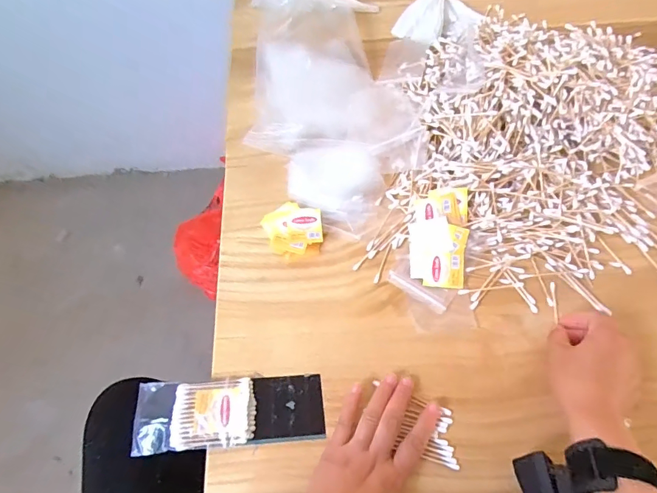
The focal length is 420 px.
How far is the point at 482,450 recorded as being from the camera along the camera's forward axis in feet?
1.29

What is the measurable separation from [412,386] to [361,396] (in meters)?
0.05

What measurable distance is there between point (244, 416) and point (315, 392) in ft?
0.24

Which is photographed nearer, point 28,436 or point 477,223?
point 477,223

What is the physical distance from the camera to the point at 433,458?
0.39 m

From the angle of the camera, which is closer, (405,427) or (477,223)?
(405,427)

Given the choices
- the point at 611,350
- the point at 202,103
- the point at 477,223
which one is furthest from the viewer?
the point at 202,103

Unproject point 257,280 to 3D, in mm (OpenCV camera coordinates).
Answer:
(-80, 39, 476)

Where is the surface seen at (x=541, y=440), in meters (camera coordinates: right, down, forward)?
(0.196, 0.179, 0.390)

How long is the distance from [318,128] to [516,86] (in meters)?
0.25

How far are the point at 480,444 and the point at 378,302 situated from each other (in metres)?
0.17

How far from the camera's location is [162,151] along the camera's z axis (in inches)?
54.87

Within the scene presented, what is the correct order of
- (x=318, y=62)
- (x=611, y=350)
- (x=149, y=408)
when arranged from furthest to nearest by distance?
(x=318, y=62) > (x=149, y=408) > (x=611, y=350)

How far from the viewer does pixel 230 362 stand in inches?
17.24

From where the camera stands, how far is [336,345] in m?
0.44

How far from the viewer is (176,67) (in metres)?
1.27

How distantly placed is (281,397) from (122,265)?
2.796 ft

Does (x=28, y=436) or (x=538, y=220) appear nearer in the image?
(x=538, y=220)

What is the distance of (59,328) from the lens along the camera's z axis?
1047mm

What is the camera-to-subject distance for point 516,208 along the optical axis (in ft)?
1.59

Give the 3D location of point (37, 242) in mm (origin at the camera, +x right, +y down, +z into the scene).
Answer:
(-763, -10, 1109)

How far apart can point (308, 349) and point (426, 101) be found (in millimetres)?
348

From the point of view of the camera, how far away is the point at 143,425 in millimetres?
408
